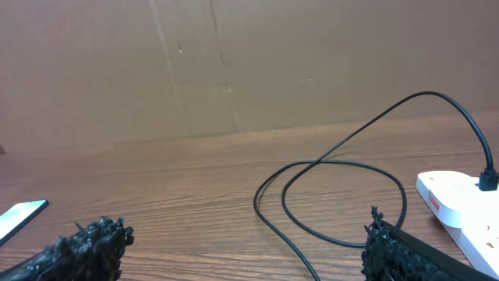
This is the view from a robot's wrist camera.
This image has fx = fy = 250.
Q: Is 510 millimetres more than the distance from the fingertips to the connector? Answer yes or no.
A: Yes.
